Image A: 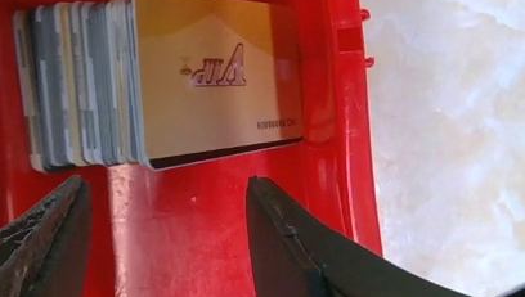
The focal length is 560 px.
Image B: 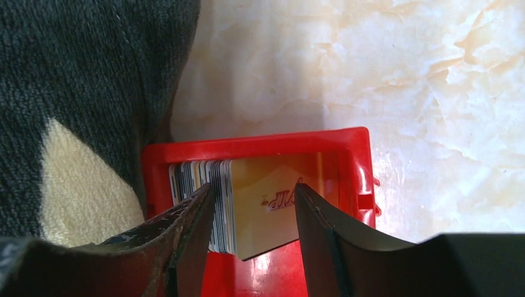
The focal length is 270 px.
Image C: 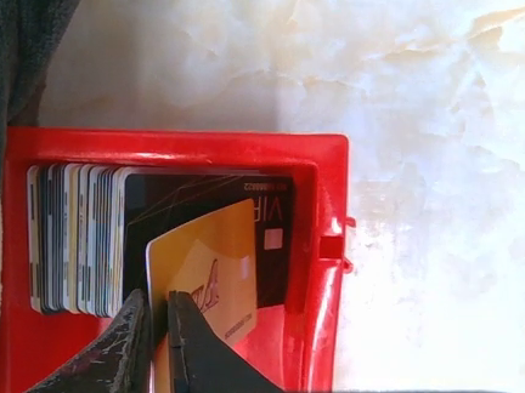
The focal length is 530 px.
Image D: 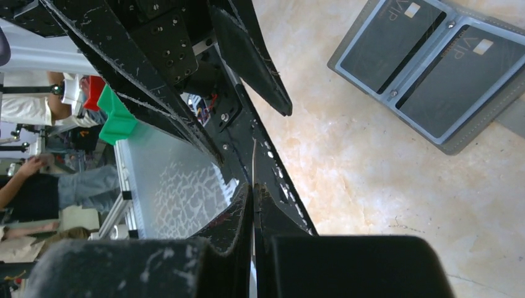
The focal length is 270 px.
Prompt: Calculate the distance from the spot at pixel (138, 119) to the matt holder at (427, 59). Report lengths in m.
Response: 0.251

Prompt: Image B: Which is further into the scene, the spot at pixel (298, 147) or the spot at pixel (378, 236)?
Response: spot at pixel (298, 147)

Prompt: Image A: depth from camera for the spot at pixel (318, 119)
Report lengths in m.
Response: 0.208

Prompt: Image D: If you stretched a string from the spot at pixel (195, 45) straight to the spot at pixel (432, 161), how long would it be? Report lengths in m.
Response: 0.228

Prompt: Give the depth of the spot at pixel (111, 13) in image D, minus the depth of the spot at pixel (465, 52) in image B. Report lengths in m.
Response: -0.059

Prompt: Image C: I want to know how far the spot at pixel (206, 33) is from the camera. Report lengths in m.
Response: 0.244

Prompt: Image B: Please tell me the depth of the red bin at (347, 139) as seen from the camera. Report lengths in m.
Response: 0.125

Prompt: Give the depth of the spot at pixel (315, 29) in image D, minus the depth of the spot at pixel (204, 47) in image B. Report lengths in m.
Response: 0.130

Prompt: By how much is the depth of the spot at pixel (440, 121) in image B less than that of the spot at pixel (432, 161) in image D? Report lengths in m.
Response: 0.056

